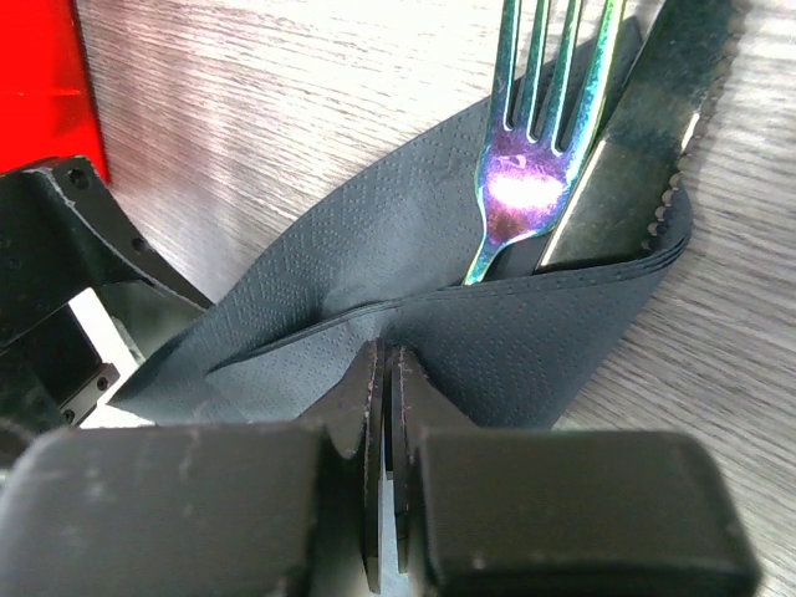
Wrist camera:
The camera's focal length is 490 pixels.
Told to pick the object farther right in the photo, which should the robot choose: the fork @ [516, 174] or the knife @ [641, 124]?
The knife.
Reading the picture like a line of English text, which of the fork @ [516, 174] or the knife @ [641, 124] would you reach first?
The fork.
